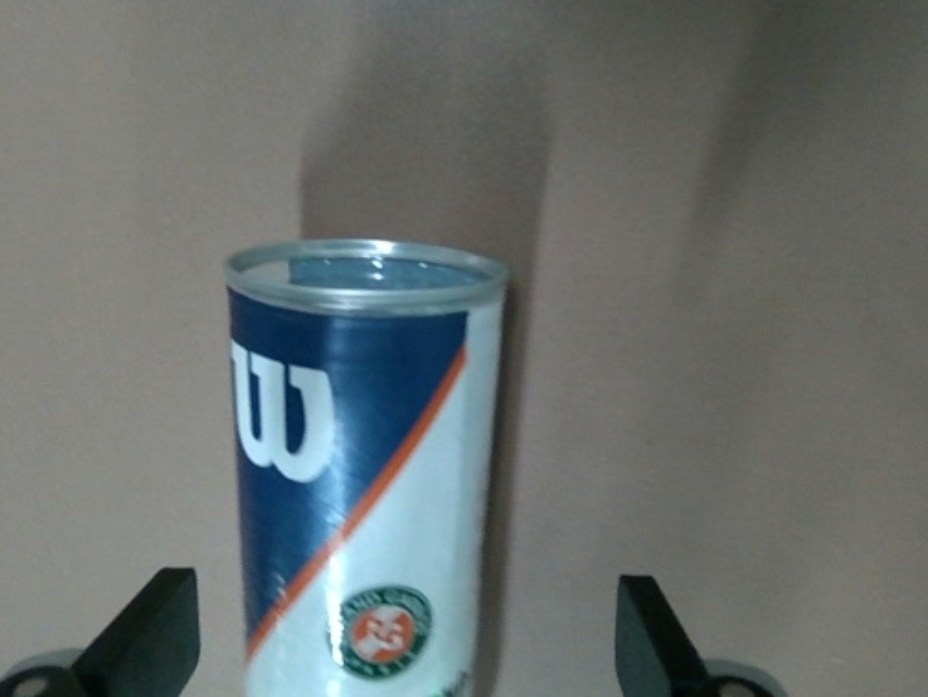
The small round green-and-orange badge at (x=384, y=633) has a width of 2.4 centimeters.
